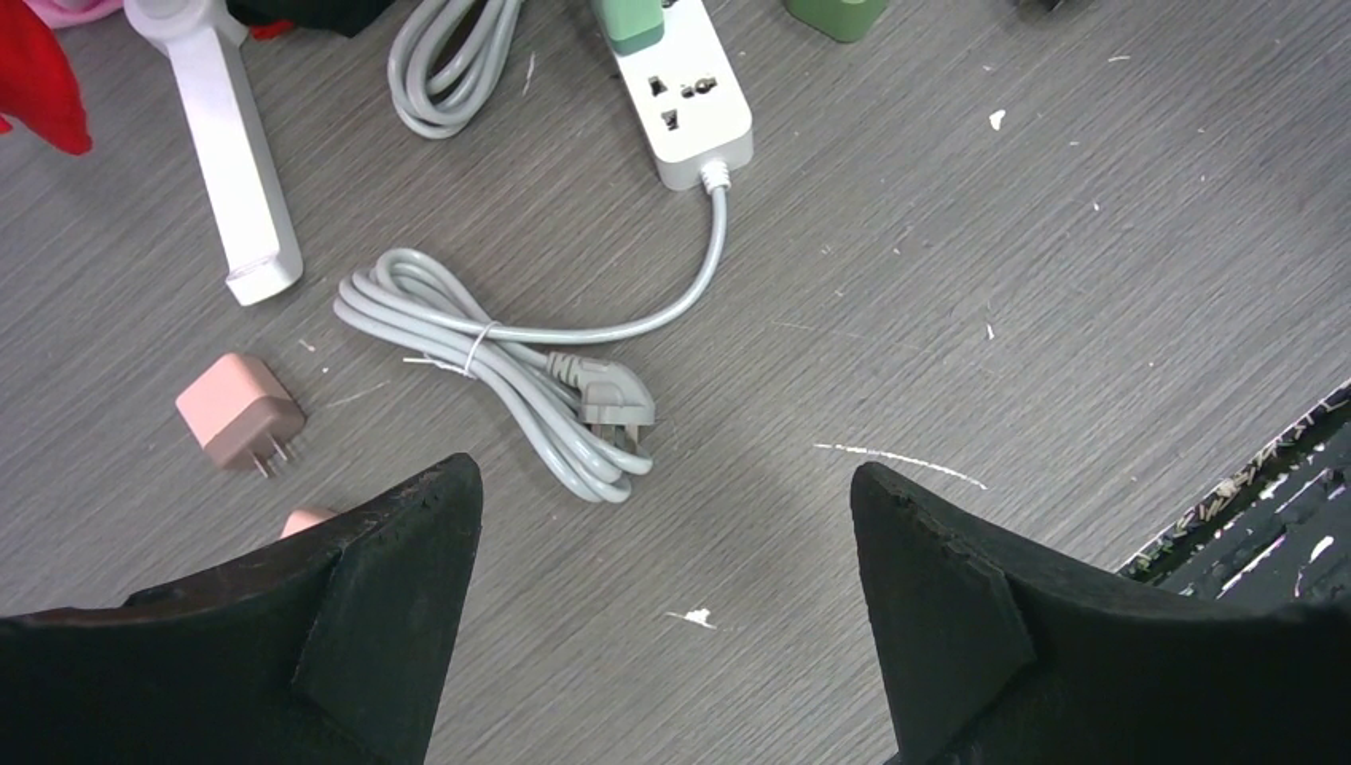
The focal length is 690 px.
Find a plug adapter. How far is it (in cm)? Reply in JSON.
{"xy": [692, 107], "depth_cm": 32.0}
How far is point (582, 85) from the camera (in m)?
0.362
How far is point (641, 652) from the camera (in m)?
0.320
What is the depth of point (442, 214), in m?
0.361
